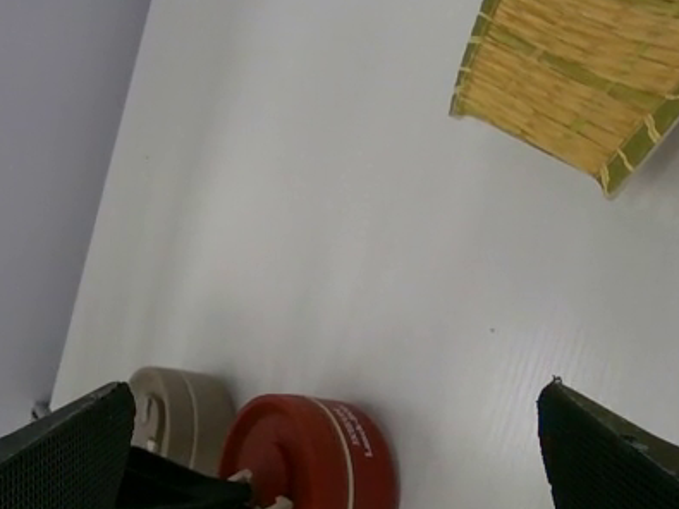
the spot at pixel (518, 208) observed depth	37.5 cm
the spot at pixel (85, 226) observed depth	98.8 cm
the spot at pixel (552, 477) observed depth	13.8 cm
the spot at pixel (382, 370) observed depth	43.1 cm
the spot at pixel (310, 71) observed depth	57.6 cm
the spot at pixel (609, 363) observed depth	31.2 cm
